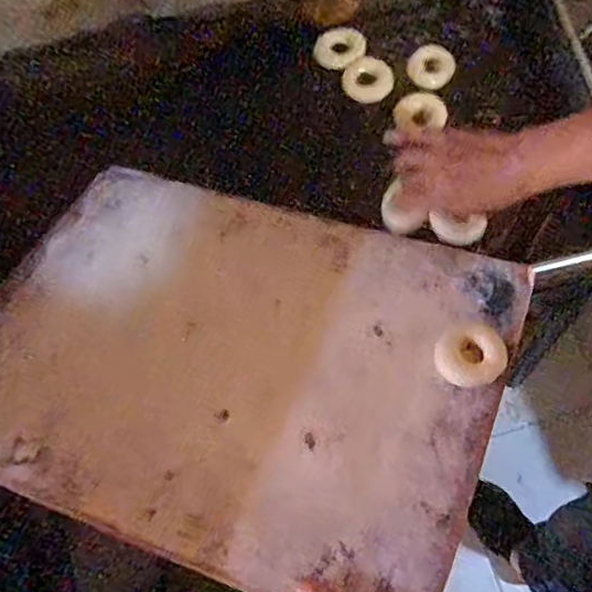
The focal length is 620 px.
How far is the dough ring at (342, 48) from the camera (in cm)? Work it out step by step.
Edges: (312, 49), (366, 49)
Physical span ≈ 8.0 cm
Span in the image = 366 - 312 = 54 px
Depth = focal length * physical span / span in the image = 620 * 8.0 / 54 = 91.9 cm
